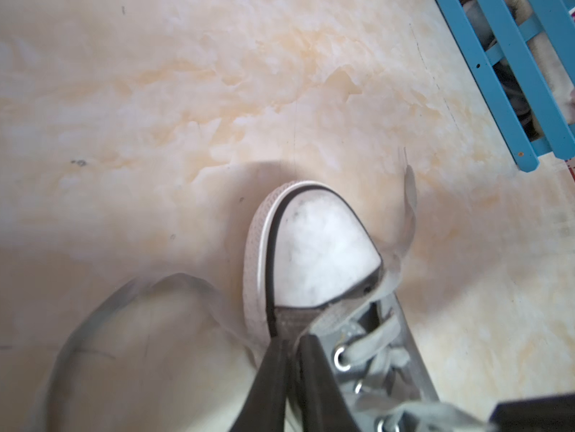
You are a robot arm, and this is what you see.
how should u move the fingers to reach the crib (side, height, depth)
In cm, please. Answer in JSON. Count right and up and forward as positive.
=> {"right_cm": 30.8, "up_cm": 15.0, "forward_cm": 29.1}
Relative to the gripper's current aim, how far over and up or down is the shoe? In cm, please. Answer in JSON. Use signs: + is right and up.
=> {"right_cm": 1.3, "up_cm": 1.4}
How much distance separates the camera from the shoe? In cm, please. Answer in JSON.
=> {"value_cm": 10.8}
